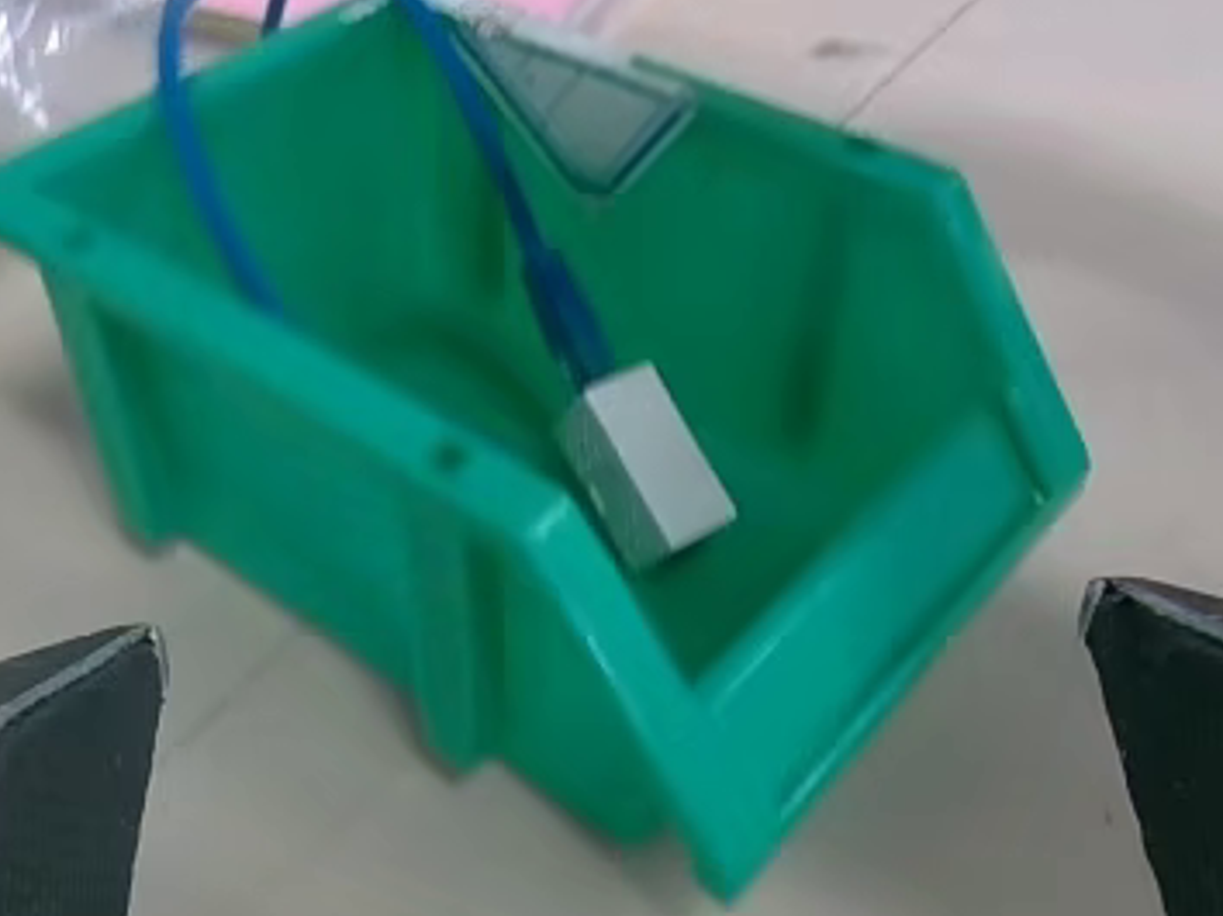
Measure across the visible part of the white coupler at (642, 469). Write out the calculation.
True size ≈ 3.3 cm
Endpoints: (593, 381), (686, 547)
Size in pixels = sqrt((686 - 593)^2 + (547 - 381)^2) = 190 px
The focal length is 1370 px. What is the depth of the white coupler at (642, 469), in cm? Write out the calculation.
Distance = focal length * true size / size in pixels = 1370 * 3.3 / 190 = 23.8 cm
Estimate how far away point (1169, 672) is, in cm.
8.9
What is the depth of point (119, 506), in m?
0.275
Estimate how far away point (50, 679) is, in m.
0.082
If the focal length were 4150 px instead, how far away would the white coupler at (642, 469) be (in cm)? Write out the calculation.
Distance = focal length * true size / size in pixels = 4150 * 3.3 / 190 = 72.1 cm
